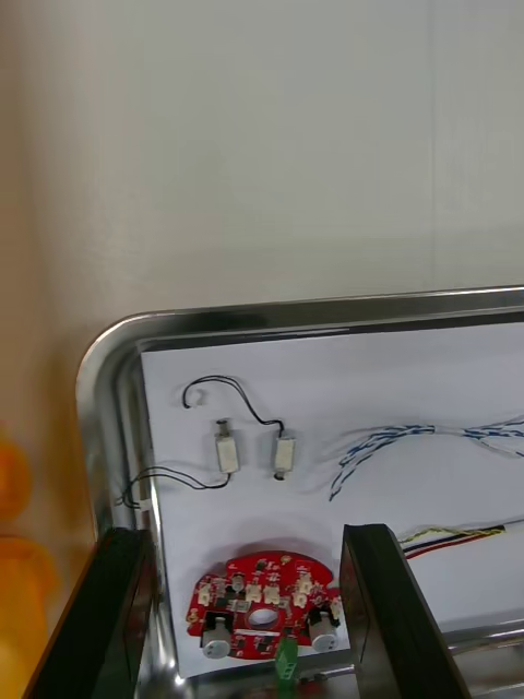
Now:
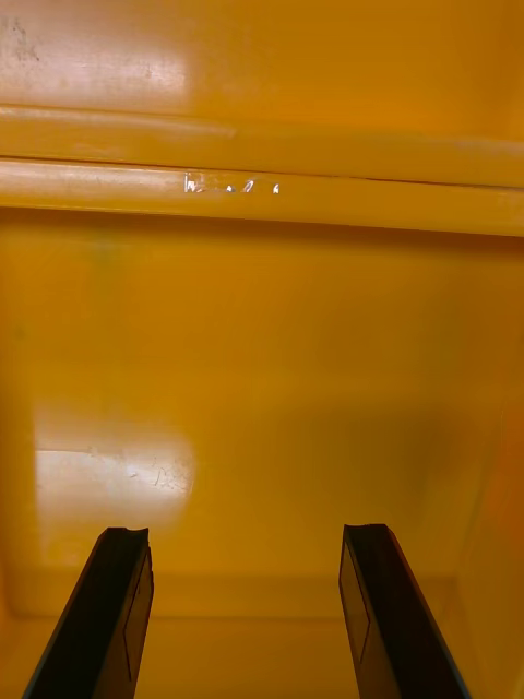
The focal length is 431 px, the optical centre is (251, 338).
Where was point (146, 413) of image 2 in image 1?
out of view
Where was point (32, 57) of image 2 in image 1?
out of view
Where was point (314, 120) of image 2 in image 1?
out of view
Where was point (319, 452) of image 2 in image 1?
out of view
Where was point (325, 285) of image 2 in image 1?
out of view
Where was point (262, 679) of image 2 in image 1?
out of view
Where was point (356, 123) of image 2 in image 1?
out of view
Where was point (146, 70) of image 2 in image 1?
out of view
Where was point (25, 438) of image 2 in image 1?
out of view
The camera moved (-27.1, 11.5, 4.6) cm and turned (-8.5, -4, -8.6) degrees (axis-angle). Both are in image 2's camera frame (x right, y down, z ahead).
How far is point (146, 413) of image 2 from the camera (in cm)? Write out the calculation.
In image 1: out of view, so can't triangulate
Depth ≈ 23.9 cm
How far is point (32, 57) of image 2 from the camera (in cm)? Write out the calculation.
In image 1: out of view, so can't triangulate
Depth ≈ 18.2 cm
